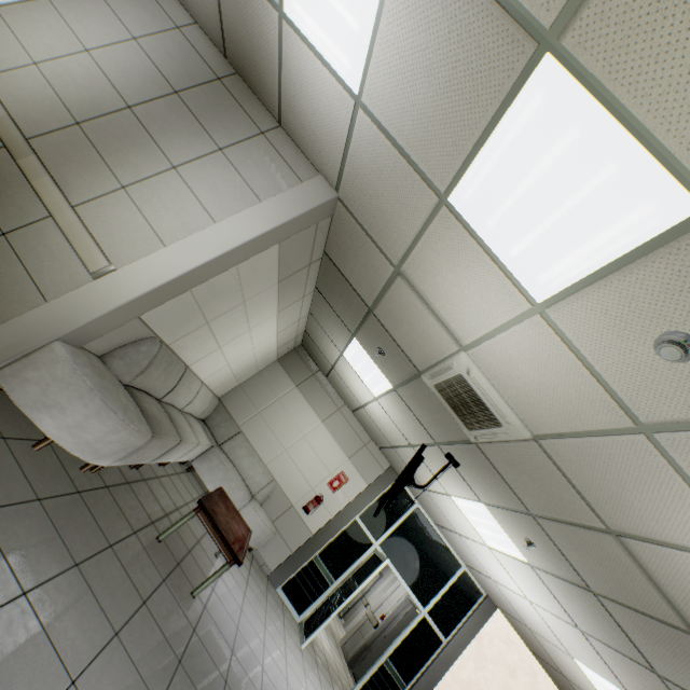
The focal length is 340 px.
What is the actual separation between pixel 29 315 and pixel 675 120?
12.9ft

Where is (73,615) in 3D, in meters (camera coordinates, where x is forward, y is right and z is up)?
(1.97, -1.55, -1.54)

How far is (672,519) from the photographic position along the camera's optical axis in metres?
2.41

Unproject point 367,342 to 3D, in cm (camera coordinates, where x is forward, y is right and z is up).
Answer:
(498, 32, 4)

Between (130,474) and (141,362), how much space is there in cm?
147

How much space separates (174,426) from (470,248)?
390 centimetres

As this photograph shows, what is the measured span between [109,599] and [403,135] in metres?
3.75

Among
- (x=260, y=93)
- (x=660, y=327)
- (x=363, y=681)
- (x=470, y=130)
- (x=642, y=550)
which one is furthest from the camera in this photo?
(x=363, y=681)

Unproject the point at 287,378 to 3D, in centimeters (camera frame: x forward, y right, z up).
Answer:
(793, -133, -78)

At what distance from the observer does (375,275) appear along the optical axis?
377 cm

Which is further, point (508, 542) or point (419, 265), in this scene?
point (508, 542)

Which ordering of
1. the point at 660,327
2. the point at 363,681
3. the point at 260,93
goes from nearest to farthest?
1. the point at 660,327
2. the point at 260,93
3. the point at 363,681

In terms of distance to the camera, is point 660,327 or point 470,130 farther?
point 470,130

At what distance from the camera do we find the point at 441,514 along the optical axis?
678 centimetres

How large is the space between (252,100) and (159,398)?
3595mm

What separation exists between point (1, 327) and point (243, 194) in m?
2.18

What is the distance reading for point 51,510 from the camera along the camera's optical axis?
2.34 meters

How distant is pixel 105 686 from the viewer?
1.86 metres

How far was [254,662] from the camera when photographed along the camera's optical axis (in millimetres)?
3752

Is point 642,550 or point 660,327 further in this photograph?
point 642,550

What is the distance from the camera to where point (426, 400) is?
448 centimetres

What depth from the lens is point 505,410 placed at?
10.5 ft

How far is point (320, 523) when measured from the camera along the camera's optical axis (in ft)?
23.5
